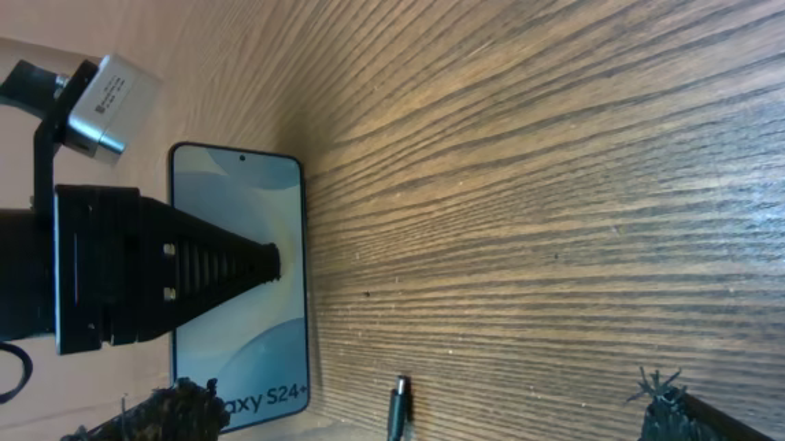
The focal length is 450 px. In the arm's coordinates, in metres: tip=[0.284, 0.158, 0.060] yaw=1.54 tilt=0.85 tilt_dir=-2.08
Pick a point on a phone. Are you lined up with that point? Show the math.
Phone: at (239, 347)
Where the gripper would land if lowered straight down: (591, 340)
Gap right in the picture ≈ -0.183 m
Gap up in the picture ≈ -0.036 m
Picture right, in the arm's axes = (cos(yaw), sin(yaw)) = (cos(1.54), sin(1.54)) = (0.031, 1.000)
Picture up, in the arm's axes = (-sin(yaw), cos(yaw)) = (-1.000, 0.031)
Move = gap right × picture right + gap up × picture up = -0.183 × (0.031, 1.000) + (-0.036) × (-1.000, 0.031) = (0.030, -0.184) m
New position = tip + move = (0.284, 0.158) + (0.030, -0.184) = (0.314, -0.026) m
Length of the move = √(0.030² + (-0.184)²) = 0.186 m
Lined up (within 0.02 m)? 0.186 ≥ 0.02, so no
